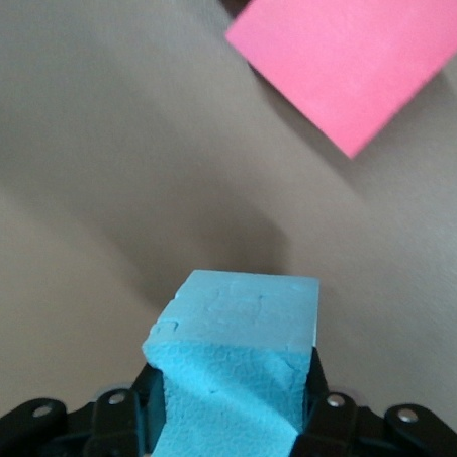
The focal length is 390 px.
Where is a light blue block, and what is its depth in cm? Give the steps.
Location: (234, 338)
Opposite edges: (158, 368), (306, 377)
Size in pixels = √((306 − 158)² + (377 − 368)²) = 148 px
Actual size ≈ 4.8 cm
Depth = focal length × actual size / size in pixels = 390 × 4.8 / 148 = 12.6 cm
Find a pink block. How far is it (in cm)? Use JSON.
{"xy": [349, 50], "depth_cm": 12.7}
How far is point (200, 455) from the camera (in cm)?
13.4
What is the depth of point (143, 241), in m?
0.216
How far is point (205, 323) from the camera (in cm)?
13.5
